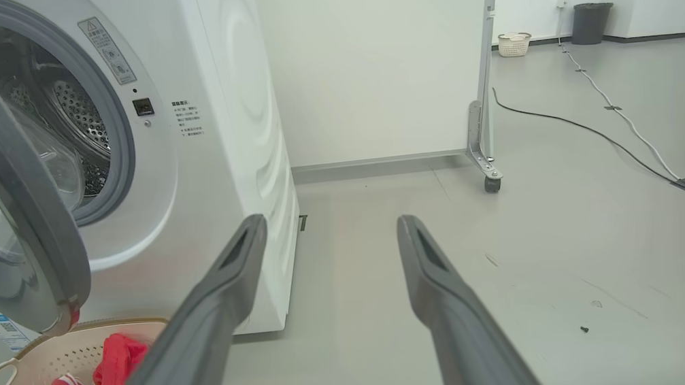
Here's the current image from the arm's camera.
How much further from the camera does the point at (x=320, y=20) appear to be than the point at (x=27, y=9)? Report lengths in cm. Around 60cm.
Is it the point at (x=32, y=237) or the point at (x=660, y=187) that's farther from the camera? The point at (x=660, y=187).
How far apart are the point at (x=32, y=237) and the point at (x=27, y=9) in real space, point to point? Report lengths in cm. Around 29cm.
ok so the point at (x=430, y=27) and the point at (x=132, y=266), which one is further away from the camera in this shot The point at (x=430, y=27).
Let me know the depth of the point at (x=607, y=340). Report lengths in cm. Around 51cm.
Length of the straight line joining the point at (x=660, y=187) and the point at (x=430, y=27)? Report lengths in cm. Around 73cm.
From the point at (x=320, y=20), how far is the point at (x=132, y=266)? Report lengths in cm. Around 80cm.
